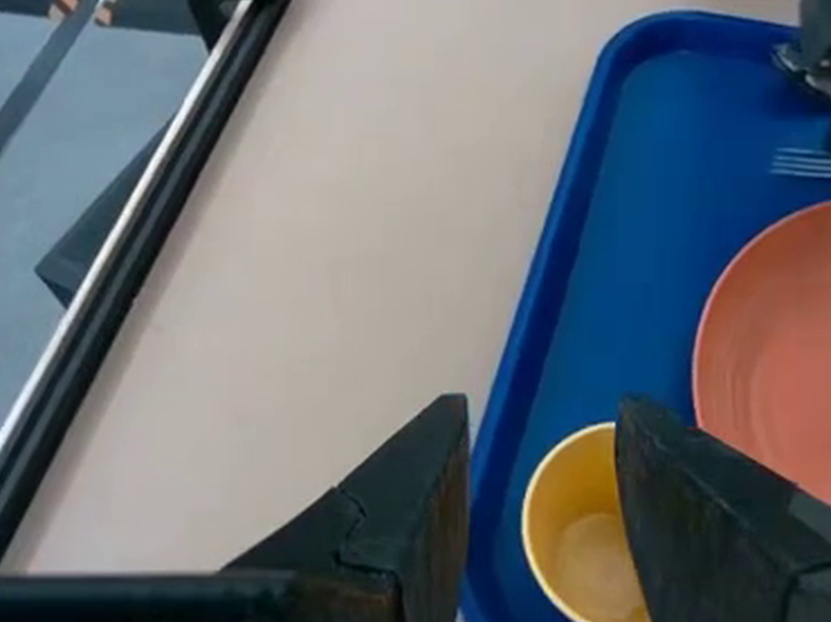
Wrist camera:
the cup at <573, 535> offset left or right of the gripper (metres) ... right 0.037
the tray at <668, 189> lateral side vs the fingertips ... right
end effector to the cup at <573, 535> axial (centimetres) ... 20.9
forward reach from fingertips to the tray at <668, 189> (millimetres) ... 383
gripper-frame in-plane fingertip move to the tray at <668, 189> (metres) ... right 0.114 and down 0.041
